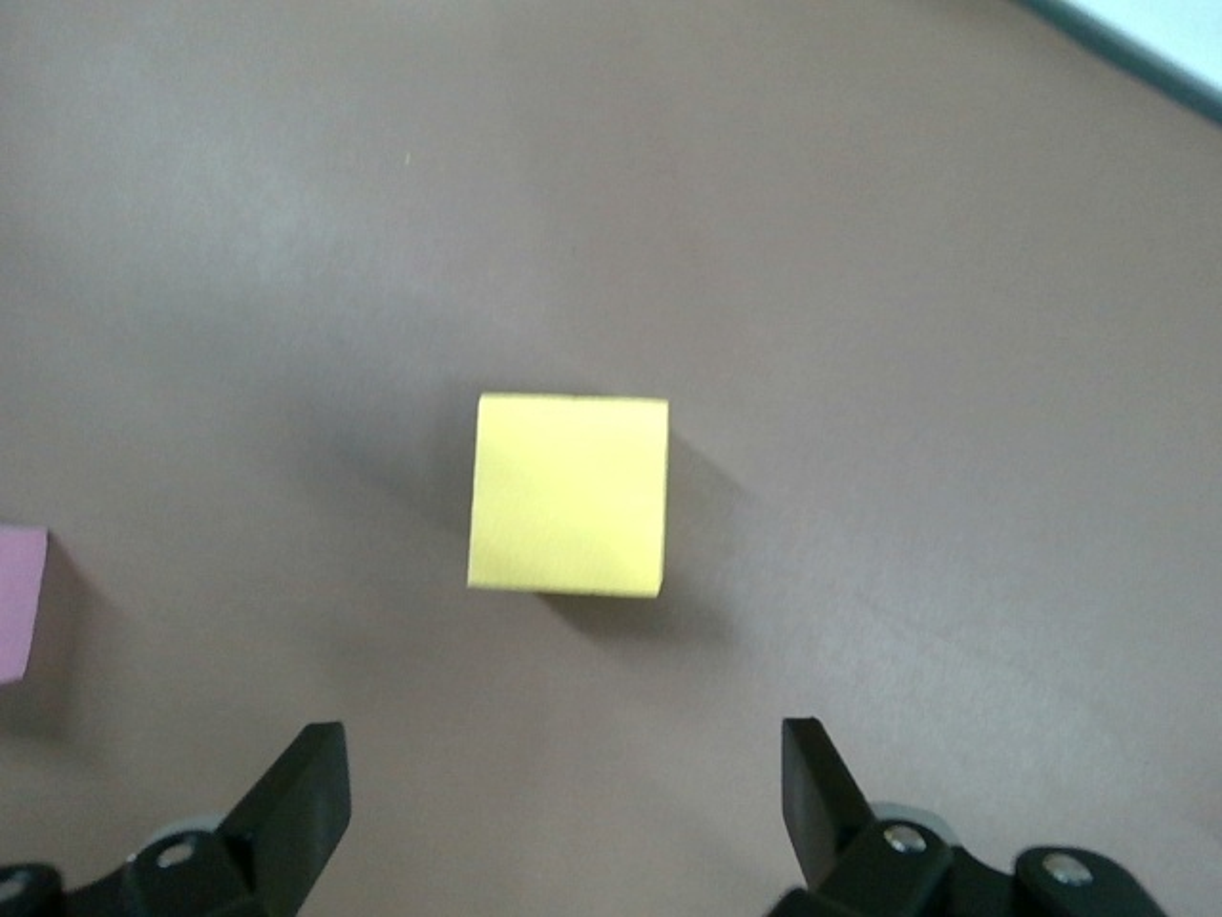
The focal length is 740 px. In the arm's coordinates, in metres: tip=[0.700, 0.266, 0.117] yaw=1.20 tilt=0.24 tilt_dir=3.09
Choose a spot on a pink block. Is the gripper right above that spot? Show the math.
Pink block: at (23, 545)
Spot straight below the gripper: (609, 652)
Gap right in the picture ≈ -0.235 m
Gap up in the picture ≈ 0.044 m
Picture right, in the arm's axes = (cos(yaw), sin(yaw)) = (cos(1.20), sin(1.20)) = (0.362, 0.932)
Picture up, in the arm's axes = (-sin(yaw), cos(yaw)) = (-0.932, 0.362)
Move = gap right · picture right + gap up · picture up = -0.235 · (0.362, 0.932) + 0.044 · (-0.932, 0.362) = (-0.126, -0.203) m
Goal = tip + move = (0.700, 0.266) + (-0.126, -0.203) = (0.574, 0.063) m
Distance to move = √((-0.126)² + (-0.203)²) = 0.239 m
Lined up (within 0.02 m)? 0.239 ≥ 0.02, so no
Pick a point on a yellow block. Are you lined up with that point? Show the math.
Yellow block: at (569, 469)
Spot straight below the gripper: (609, 652)
Gap right in the picture ≈ -0.007 m
Gap up in the picture ≈ 0.064 m
Picture right, in the arm's axes = (cos(yaw), sin(yaw)) = (cos(1.20), sin(1.20)) = (0.362, 0.932)
Picture up, in the arm's axes = (-sin(yaw), cos(yaw)) = (-0.932, 0.362)
Move = gap right · picture right + gap up · picture up = -0.007 · (0.362, 0.932) + 0.064 · (-0.932, 0.362) = (-0.062, 0.017) m
Goal = tip + move = (0.700, 0.266) + (-0.062, 0.017) = (0.638, 0.283) m
Distance to move = √((-0.062)² + 0.017²) = 0.064 m
Lined up (within 0.02 m)? 0.064 ≥ 0.02, so no
